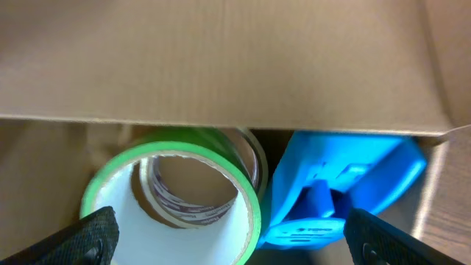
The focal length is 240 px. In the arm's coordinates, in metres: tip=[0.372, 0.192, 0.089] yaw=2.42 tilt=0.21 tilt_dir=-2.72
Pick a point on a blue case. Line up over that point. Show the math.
Blue case: pixel (342, 171)
Spot straight below the gripper: (223, 148)
Error right in the image ≈ 0.052 m
Error up in the image ≈ 0.012 m (measured in the arm's xy plane; from this camera angle, the point appears below the landing spot)
Image right, in the arm's axes = (cos(yaw), sin(yaw)) = (cos(2.42), sin(2.42)) = (-0.751, 0.661)
Image up, in the arm's axes = (-sin(yaw), cos(yaw)) = (-0.661, -0.751)
Move = error right · image right + error up · image up = 0.052 · (-0.751, 0.661) + 0.012 · (-0.661, -0.751) = (-0.047, 0.025) m
Goal = tip + move = (0.372, 0.192) + (-0.047, 0.025) = (0.325, 0.217) m
Length of the move = √((-0.047)² + 0.025²) = 0.053 m
Lined up to begin with (within 0.02 m)? 0.053 ≥ 0.02, so no
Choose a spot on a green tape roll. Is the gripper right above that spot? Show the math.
Green tape roll: pixel (193, 143)
Spot straight below the gripper: (223, 148)
Error right in the image ≈ -0.016 m
Error up in the image ≈ 0.024 m
Image right, in the arm's axes = (cos(yaw), sin(yaw)) = (cos(2.42), sin(2.42)) = (-0.751, 0.661)
Image up, in the arm's axes = (-sin(yaw), cos(yaw)) = (-0.661, -0.751)
Move = error right · image right + error up · image up = -0.016 · (-0.751, 0.661) + 0.024 · (-0.661, -0.751) = (-0.004, -0.029) m
Goal = tip + move = (0.372, 0.192) + (-0.004, -0.029) = (0.368, 0.163) m
Length of the move = √((-0.004)² + (-0.029)²) = 0.029 m
Lined up (within 0.02 m)? 0.029 ≥ 0.02, so no
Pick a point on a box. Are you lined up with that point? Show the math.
Box: pixel (306, 65)
Spot straight below the gripper: (223, 148)
Error right in the image ≈ 0.028 m
Error up in the image ≈ 0.059 m
Image right, in the arm's axes = (cos(yaw), sin(yaw)) = (cos(2.42), sin(2.42)) = (-0.751, 0.661)
Image up, in the arm's axes = (-sin(yaw), cos(yaw)) = (-0.661, -0.751)
Move = error right · image right + error up · image up = 0.028 · (-0.751, 0.661) + 0.059 · (-0.661, -0.751) = (-0.060, -0.026) m
Goal = tip + move = (0.372, 0.192) + (-0.060, -0.026) = (0.312, 0.166) m
Length of the move = √((-0.060)² + (-0.026)²) = 0.065 m
Lined up (within 0.02 m)? 0.065 ≥ 0.02, so no
